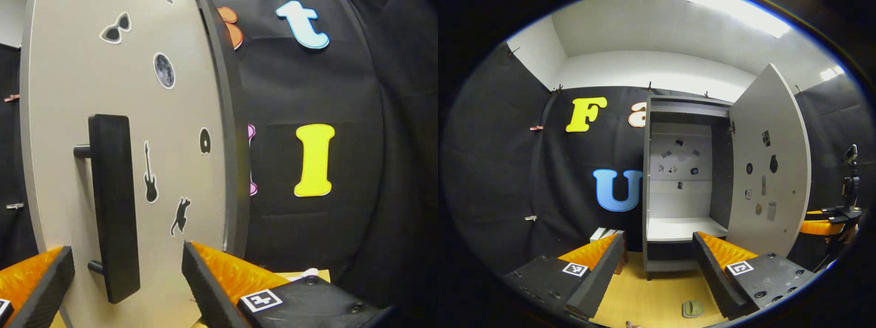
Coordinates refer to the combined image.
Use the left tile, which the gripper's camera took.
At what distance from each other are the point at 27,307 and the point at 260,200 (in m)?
0.865

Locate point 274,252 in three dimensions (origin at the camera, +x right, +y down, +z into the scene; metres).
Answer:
(0.262, 0.402, 0.917)

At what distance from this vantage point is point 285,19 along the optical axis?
0.773 metres

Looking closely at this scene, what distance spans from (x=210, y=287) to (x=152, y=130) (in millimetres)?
159

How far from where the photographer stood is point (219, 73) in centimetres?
39.3

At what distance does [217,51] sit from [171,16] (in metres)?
0.134

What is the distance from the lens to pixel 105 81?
0.495ft

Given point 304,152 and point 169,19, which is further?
point 304,152

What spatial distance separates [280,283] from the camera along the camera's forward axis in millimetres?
102

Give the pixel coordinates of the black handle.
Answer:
[115,205]

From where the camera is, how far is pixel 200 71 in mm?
333

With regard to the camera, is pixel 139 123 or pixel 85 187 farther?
pixel 139 123

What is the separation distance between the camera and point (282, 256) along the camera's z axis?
0.915 m

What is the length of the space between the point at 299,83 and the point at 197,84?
0.633 meters

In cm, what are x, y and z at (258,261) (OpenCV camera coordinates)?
(20.3, 45.7, 93.3)

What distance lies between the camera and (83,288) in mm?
129

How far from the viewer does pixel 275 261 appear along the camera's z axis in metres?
0.923

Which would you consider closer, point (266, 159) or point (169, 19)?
point (169, 19)
